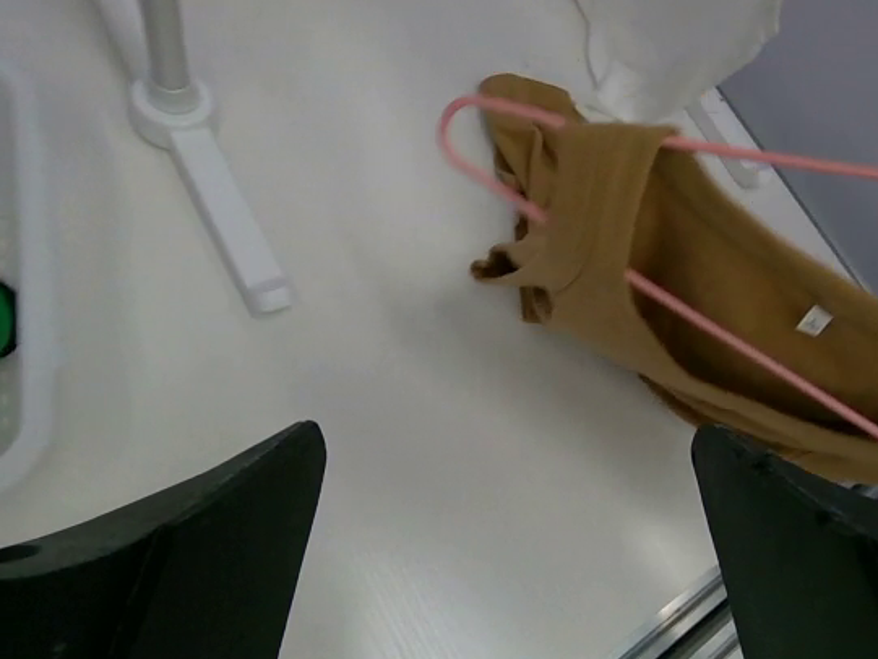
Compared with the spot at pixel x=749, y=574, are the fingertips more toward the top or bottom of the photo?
top
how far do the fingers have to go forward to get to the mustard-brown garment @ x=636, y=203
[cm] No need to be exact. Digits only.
15
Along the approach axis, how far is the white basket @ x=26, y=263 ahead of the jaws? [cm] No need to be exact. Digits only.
17
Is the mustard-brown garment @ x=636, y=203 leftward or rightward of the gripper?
right
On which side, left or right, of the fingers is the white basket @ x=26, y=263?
left
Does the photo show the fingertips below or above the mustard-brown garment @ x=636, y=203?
below
